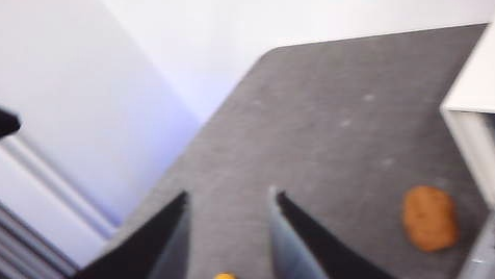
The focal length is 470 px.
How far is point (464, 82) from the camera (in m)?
0.47
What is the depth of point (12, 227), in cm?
145.9
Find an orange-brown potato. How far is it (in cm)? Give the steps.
Pixel: (430, 218)
Edges: (424, 186), (434, 251)
Size in pixels = sqrt((434 - 424)^2 + (251 - 186)^2) = 66 px
Physical size ≈ 7.9 cm
Distance = focal length * physical size / size in pixels = 470 * 7.9 / 66 = 56.3 cm
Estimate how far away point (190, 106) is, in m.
1.74
